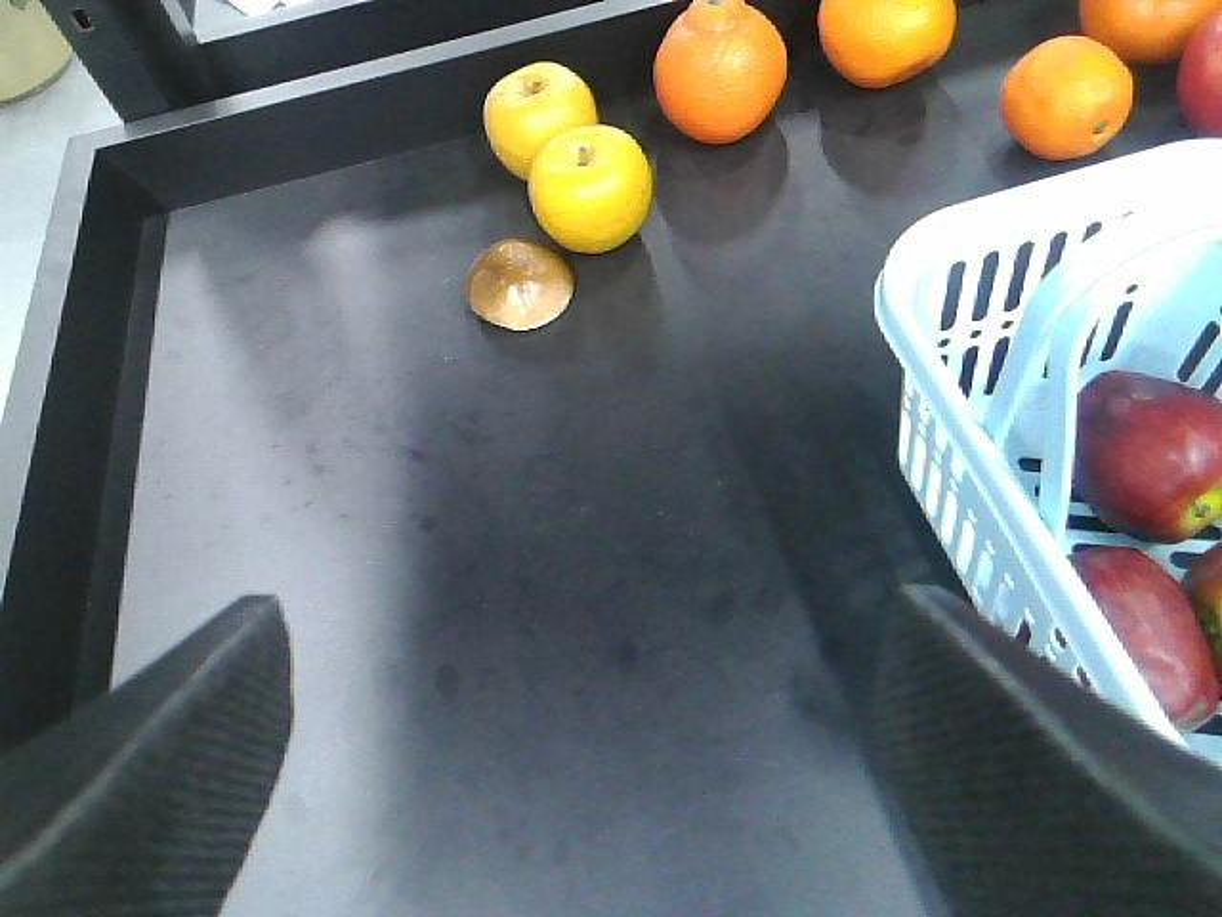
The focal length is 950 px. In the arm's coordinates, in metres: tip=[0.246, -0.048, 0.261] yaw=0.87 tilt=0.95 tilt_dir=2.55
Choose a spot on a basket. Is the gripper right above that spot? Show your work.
Basket: pixel (1075, 266)
Spot straight below the gripper: (690, 915)
Gap right in the image ≈ 0.132 m
Gap up in the image ≈ 0.155 m
Image right, in the arm's axes = (cos(yaw), sin(yaw)) = (cos(0.87), sin(0.87)) = (0.645, 0.764)
Image up, in the arm's axes = (-sin(yaw), cos(yaw)) = (-0.764, 0.645)
Move = gap right × image right + gap up × image up = 0.132 × (0.645, 0.764) + 0.155 × (-0.764, 0.645) = (-0.033, 0.201) m
Goal = tip + move = (0.246, -0.048) + (-0.033, 0.201) = (0.213, 0.153) m
Length of the move = √((-0.033)² + 0.201²) = 0.204 m
Lined up (within 0.02 m)? 0.204 ≥ 0.02, so no
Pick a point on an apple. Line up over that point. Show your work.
Apple: pixel (1148, 463)
Spot straight below the gripper: (690, 915)
Gap right in the image ≈ 0.216 m
Gap up in the image ≈ 0.175 m
Image right, in the arm's axes = (cos(yaw), sin(yaw)) = (cos(0.87), sin(0.87)) = (0.645, 0.764)
Image up, in the arm's axes = (-sin(yaw), cos(yaw)) = (-0.764, 0.645)
Move = gap right × image right + gap up × image up = 0.216 × (0.645, 0.764) + 0.175 × (-0.764, 0.645) = (0.006, 0.278) m
Goal = tip + move = (0.246, -0.048) + (0.006, 0.278) = (0.252, 0.230) m
Length of the move = √(0.006² + 0.278²) = 0.278 m
Lined up before moving (within 0.02 m)? 0.278 ≥ 0.02, so no
